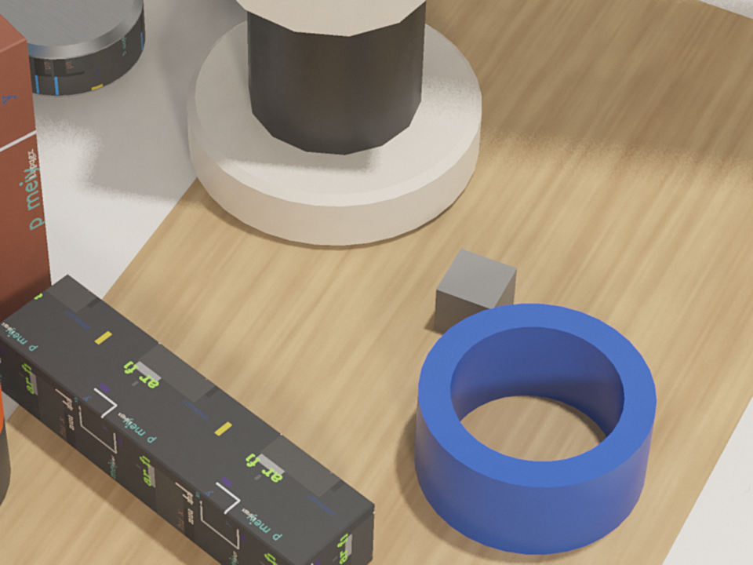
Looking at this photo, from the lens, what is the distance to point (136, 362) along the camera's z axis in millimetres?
1166

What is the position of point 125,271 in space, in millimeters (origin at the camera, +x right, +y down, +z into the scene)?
(-119, -5, 1257)

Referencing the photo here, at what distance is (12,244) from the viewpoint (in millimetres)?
1179

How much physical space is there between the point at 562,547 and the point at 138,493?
0.19 meters

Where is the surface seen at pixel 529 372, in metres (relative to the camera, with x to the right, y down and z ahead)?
(0.069, 0.041, 1.199)

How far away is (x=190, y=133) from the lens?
128.8cm

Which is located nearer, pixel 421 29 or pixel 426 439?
pixel 426 439

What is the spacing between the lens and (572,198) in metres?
1.30

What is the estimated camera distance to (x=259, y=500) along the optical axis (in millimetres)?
1116

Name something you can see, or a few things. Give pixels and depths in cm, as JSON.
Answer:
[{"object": "block", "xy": [472, 289], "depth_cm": 121.6}]

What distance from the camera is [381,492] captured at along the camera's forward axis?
117.2 cm

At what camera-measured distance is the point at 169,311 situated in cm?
124.1

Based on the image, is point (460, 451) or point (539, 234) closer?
point (460, 451)

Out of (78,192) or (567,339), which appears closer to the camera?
(567,339)

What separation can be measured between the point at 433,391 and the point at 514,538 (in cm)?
7.2

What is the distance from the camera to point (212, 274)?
1257 mm

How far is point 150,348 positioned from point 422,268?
0.16 metres

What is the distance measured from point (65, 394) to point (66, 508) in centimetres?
5.0
